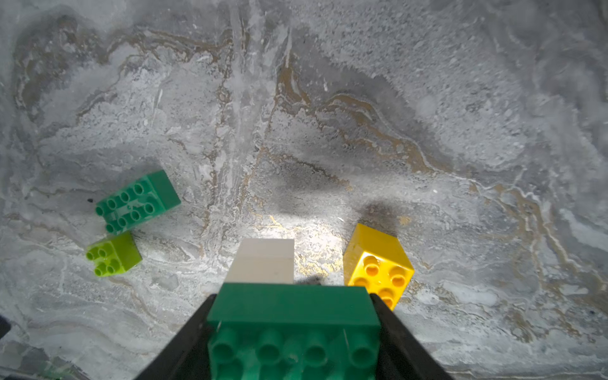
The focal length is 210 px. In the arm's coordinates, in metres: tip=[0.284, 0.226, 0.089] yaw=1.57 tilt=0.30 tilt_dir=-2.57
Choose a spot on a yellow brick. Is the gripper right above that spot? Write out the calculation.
Yellow brick: at (378, 268)
Spot straight below the gripper: (296, 307)
Offset right in the picture ≈ 0.044 m
Offset up in the picture ≈ -0.004 m
Picture right, in the arm's axes = (cos(yaw), sin(yaw)) = (cos(1.57), sin(1.57)) = (0.001, 1.000)
Picture up, in the arm's axes = (-sin(yaw), cos(yaw)) = (-1.000, 0.001)
Move = offset right * picture right + offset up * picture up = 0.044 * (0.001, 1.000) + (-0.004) * (-1.000, 0.001) = (0.004, 0.044) m
Target = tip + move = (0.284, 0.226) + (0.004, 0.044) = (0.288, 0.270) m
Length of the move = sqrt(0.004^2 + 0.044^2) = 0.044 m
Lined up (within 0.02 m)? 0.044 >= 0.02, so no
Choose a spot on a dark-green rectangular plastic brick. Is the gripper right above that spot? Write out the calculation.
Dark-green rectangular plastic brick: at (148, 197)
Spot straight below the gripper: (296, 307)
Offset right in the picture ≈ -0.131 m
Offset up in the picture ≈ 0.024 m
Picture right, in the arm's axes = (cos(yaw), sin(yaw)) = (cos(1.57), sin(1.57)) = (0.001, 1.000)
Picture up, in the arm's axes = (-sin(yaw), cos(yaw)) = (-1.000, 0.001)
Move = offset right * picture right + offset up * picture up = -0.131 * (0.001, 1.000) + 0.024 * (-1.000, 0.001) = (-0.024, -0.131) m
Target = tip + move = (0.284, 0.226) + (-0.024, -0.131) = (0.260, 0.095) m
Length of the move = sqrt((-0.024)^2 + (-0.131)^2) = 0.133 m
Lined up (within 0.02 m)? 0.133 >= 0.02, so no
